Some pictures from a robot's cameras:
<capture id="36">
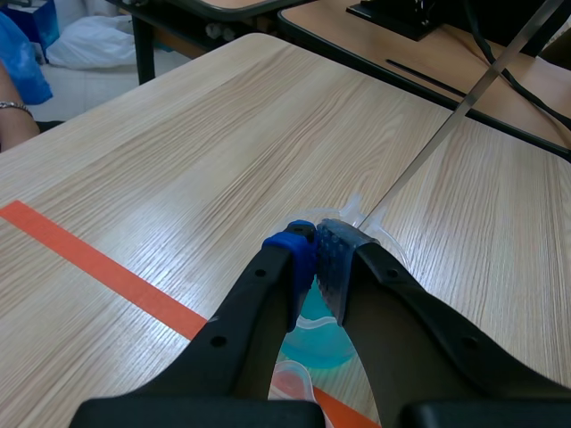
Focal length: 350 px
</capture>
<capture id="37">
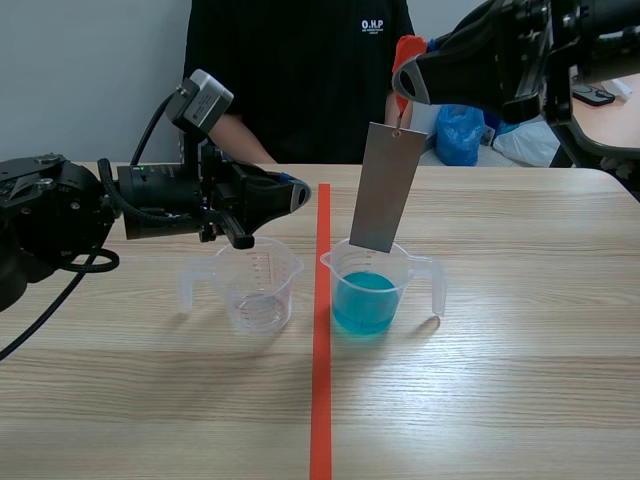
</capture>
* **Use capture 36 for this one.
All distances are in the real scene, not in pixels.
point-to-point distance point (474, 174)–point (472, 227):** 0.108 m
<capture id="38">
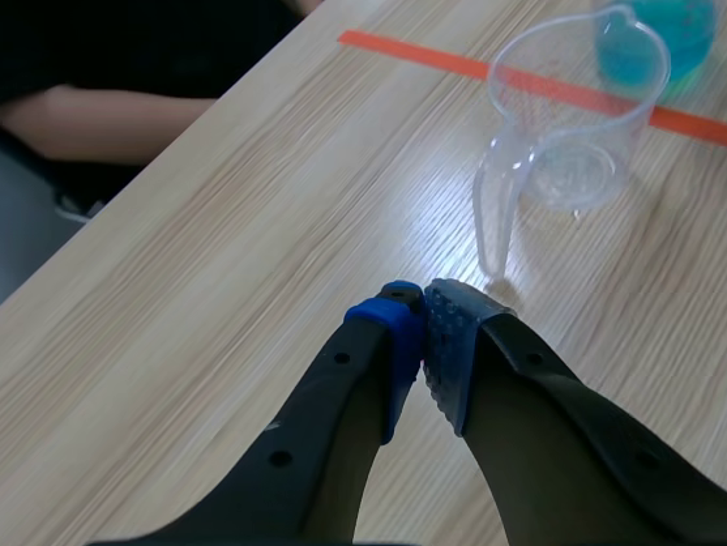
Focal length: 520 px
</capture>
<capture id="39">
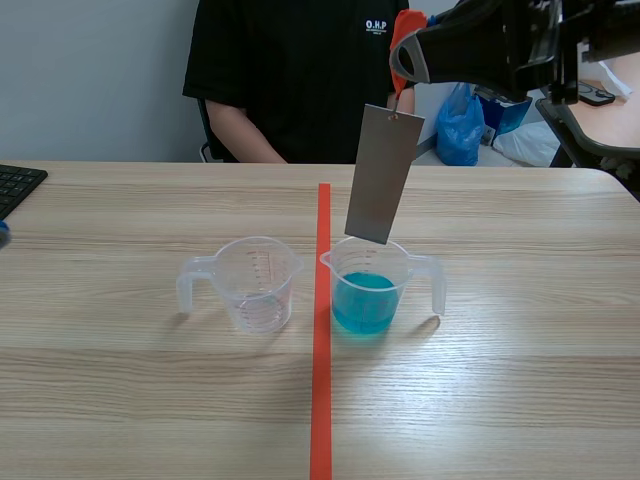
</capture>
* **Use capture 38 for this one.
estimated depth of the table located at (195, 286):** 0.391 m
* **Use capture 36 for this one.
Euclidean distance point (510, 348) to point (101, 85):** 1.830 m
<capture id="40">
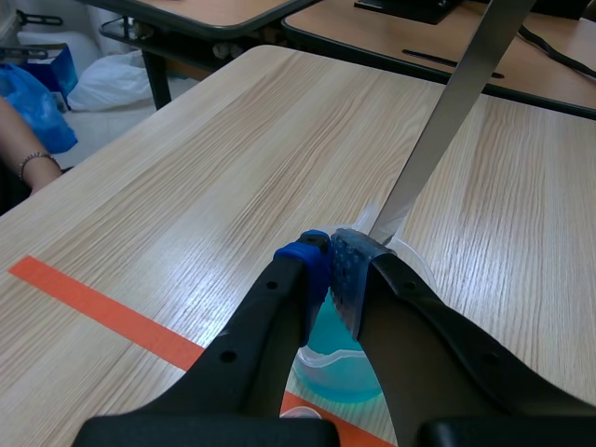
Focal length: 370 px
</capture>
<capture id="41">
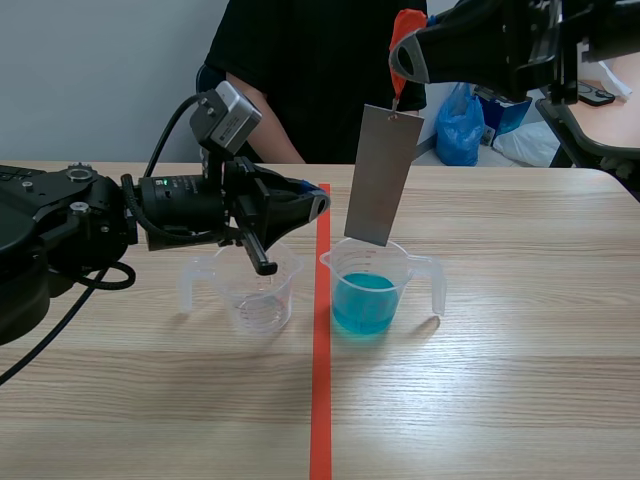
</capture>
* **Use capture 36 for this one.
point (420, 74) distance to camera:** 0.639 m
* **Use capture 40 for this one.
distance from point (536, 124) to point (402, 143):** 0.205 m
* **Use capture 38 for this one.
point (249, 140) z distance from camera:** 0.468 m
